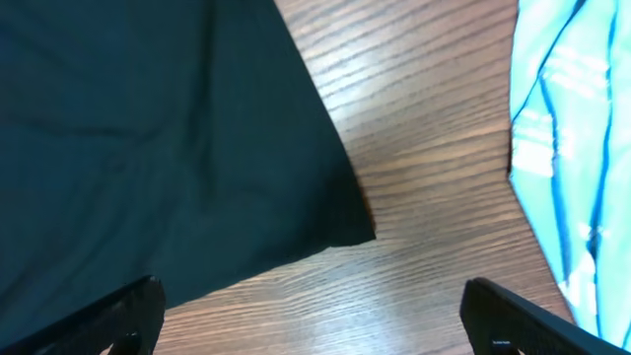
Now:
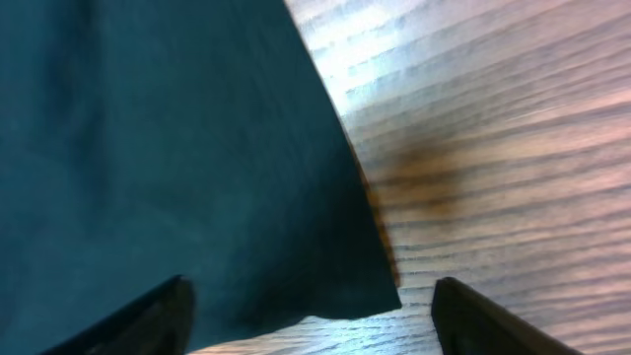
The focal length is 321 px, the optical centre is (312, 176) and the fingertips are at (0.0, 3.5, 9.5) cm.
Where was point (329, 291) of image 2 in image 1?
[339, 231]
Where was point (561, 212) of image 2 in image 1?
[452, 187]
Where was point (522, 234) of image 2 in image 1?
[433, 199]
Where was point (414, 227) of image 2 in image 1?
[381, 198]
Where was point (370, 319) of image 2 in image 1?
[360, 248]
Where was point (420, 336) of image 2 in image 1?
[386, 256]
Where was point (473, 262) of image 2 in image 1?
[411, 214]
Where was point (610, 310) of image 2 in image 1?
[476, 234]
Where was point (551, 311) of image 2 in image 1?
[450, 237]
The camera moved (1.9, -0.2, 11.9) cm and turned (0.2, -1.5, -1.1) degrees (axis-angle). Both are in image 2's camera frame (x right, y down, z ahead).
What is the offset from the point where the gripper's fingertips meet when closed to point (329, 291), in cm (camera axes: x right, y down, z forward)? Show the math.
Same point in image 1: (339, 231)
Lens distortion: small
With the camera's turn undone = (339, 231) rotated by (-0.2, 1.5, 1.1) degrees = (346, 233)
Shift in y = 233 - 291 = -58 px
Pixels from centre = 233 - 176 = 57 px
Depth = (focal length · move down - pixels from centre · move ahead) / shift = (321 · (-0.2) - 57 · 11.9) / (-58) = (-64.2 - 678.3) / (-58) = -742.5 / (-58) = 12.8 cm
Right of the camera = (x - centre x) · depth / focal length = (329 - 312) · 12.8 / 321 = 0.7 cm
Down from the camera = (y - centre y) · depth / focal length = (291 - 176) · 12.8 / 321 = 4.6 cm
Offset = (right, down, depth) - fingertips = (0.7, 4.6, 12.8) - (0.0, 3.5, 9.5) = (0.7, 1.1, 3.3) cm
Is that point where the fingertips would close? no
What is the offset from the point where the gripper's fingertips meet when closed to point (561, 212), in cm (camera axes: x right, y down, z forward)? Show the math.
Same point in image 1: (452, 187)
Lens distortion: small
With the camera's turn undone = (452, 187) rotated by (-0.2, 1.5, 1.1) degrees = (462, 191)
Shift in x = 462 - 561 = -99 px
Pixels from centre = 462 - 312 = 150 px
Depth = (focal length · move right - pixels from centre · move ahead) / shift = (321 · 1.9 - 150 · 11.9) / (-99) = (609.9 - 1785) / (-99) = -1175.1 / (-99) = 11.9 cm
Right of the camera ≈ 9.4 cm
Down from the camera ≈ 1.4 cm
Offset = (right, down, depth) - fingertips = (9.4, 1.4, 11.9) - (0.0, 3.5, 9.5) = (9.4, -2.1, 2.4) cm
Is that point where the fingertips would close? no
